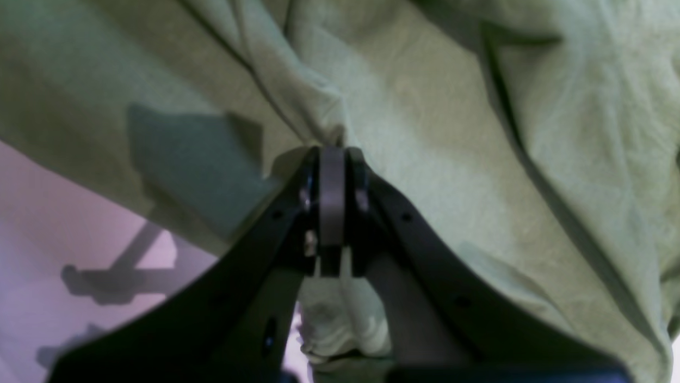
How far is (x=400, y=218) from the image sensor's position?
0.080 meters

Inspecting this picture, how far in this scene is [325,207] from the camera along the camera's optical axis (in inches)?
3.66

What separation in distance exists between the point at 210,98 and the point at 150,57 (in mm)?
25

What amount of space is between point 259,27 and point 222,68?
0.022 m

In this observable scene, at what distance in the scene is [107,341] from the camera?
46 millimetres

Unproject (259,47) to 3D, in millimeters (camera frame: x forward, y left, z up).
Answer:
(109, 29, 52)

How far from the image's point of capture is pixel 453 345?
5.1cm

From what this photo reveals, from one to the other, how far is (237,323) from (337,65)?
0.105 metres

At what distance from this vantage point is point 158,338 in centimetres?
4.8

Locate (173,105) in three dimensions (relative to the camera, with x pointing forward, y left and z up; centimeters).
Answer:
(11.4, 6.4, 3.3)

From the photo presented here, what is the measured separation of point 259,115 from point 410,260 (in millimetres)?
86

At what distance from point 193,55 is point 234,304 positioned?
0.099 metres

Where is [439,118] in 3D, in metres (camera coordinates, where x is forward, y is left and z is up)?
(0.141, -0.047, 0.035)

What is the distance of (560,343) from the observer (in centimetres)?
4.9

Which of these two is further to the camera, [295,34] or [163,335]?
[295,34]

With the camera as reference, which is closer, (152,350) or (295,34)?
(152,350)

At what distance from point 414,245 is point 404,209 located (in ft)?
0.051

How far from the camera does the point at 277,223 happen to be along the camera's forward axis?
80 millimetres

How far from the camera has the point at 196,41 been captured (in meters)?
0.112

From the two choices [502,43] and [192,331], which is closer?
[192,331]

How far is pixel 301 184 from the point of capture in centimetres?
9.4
